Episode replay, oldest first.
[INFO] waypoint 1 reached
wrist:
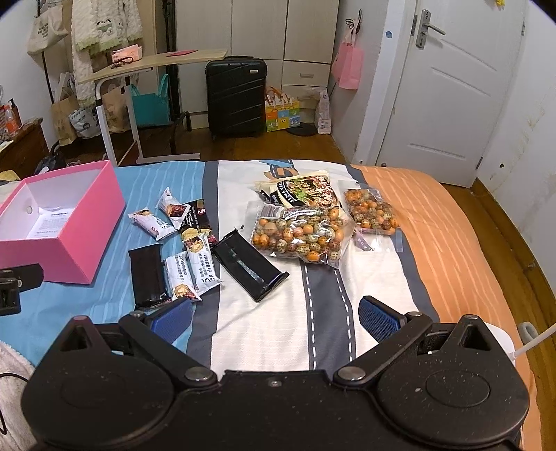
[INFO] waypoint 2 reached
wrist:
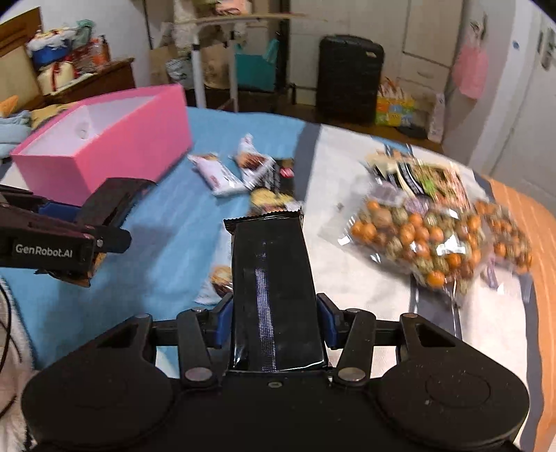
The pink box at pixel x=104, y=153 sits 230 mm from the camera.
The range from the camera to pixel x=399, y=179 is 283 mm.
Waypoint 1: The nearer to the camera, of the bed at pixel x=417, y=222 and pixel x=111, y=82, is the bed at pixel x=417, y=222.
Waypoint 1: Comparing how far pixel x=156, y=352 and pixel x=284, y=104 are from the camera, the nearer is pixel x=156, y=352.
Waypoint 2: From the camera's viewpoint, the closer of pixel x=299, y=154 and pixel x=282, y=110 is pixel x=299, y=154.
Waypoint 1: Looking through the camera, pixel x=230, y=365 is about 282 mm away.
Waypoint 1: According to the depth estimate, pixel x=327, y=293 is 357 mm from the camera.
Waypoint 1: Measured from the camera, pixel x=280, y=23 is 1226 mm away.
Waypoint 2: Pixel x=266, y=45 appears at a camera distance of 1361 mm.
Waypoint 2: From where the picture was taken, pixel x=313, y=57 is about 1300 mm away.
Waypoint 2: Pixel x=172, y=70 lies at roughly 1276 mm from the camera.
